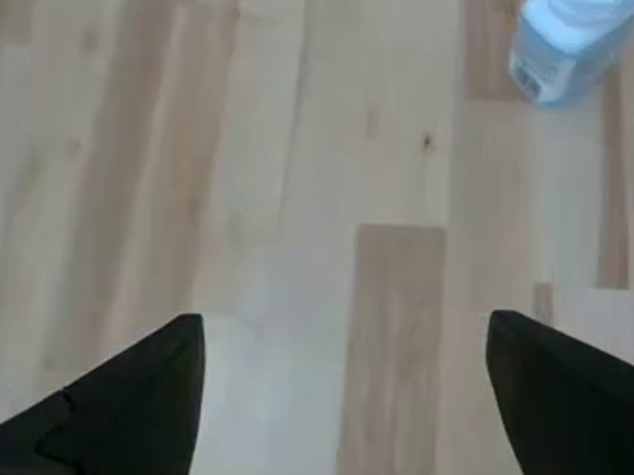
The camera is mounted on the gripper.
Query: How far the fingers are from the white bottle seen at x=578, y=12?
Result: About 21.7 centimeters
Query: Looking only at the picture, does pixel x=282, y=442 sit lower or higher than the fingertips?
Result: Lower
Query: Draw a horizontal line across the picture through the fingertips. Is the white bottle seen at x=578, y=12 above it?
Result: Yes
